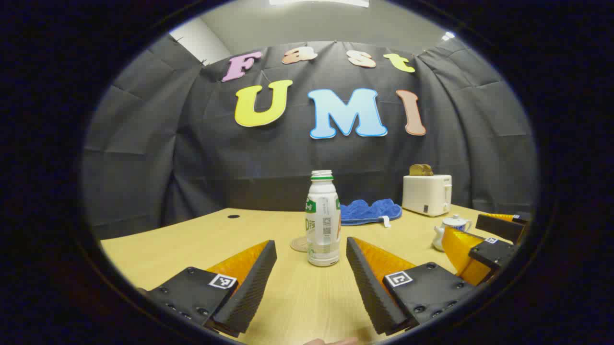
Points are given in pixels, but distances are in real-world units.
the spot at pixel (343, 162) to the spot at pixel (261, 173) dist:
33.9 cm
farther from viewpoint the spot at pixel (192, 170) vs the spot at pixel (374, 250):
the spot at pixel (192, 170)
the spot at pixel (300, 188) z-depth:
62.2 cm
